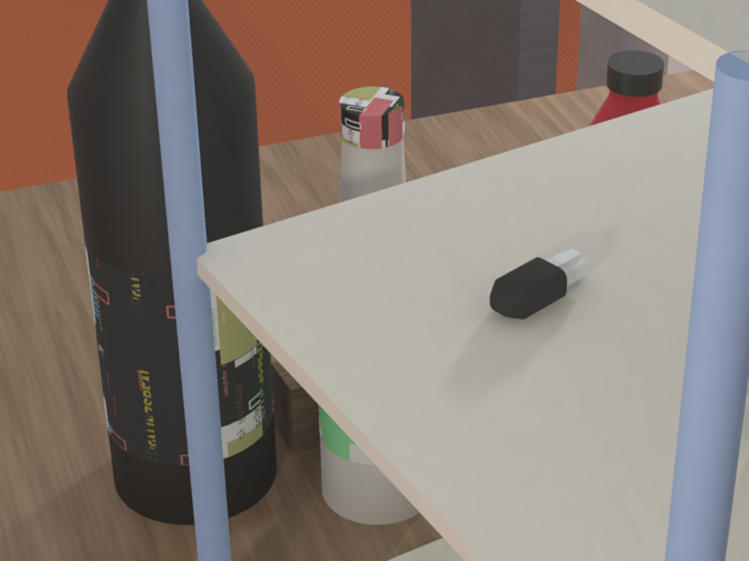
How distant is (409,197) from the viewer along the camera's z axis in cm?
75.0

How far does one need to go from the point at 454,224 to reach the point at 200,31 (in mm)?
155

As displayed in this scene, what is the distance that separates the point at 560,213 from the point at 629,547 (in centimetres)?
21.0

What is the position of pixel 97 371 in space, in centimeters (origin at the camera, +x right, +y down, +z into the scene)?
(-16.2, 5.3, 102.5)

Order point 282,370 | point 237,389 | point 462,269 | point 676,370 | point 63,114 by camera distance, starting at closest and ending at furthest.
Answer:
point 676,370, point 462,269, point 237,389, point 282,370, point 63,114

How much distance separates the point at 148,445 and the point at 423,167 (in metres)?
0.404

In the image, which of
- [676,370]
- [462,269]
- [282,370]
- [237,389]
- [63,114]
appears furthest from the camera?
[63,114]

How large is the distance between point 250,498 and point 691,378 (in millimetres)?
533

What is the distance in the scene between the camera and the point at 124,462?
905mm

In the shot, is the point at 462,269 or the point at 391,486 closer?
the point at 462,269

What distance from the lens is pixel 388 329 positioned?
26.24 inches

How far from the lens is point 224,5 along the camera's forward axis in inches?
142.58

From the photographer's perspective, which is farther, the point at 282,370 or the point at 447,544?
the point at 282,370

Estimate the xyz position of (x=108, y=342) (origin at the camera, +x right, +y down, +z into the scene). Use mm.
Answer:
(-132, 31, 865)

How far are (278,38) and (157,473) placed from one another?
265.8 cm

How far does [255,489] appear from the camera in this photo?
918 mm

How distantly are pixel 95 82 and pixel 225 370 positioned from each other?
162 mm

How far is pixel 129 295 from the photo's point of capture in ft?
2.743

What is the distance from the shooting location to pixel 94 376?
102.1 cm

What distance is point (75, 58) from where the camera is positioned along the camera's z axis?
11.221 feet

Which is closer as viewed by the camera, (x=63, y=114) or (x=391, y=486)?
(x=391, y=486)

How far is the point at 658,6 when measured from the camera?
15.63 inches

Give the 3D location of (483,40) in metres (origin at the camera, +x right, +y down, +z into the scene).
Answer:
(0.142, -0.313, 2.279)
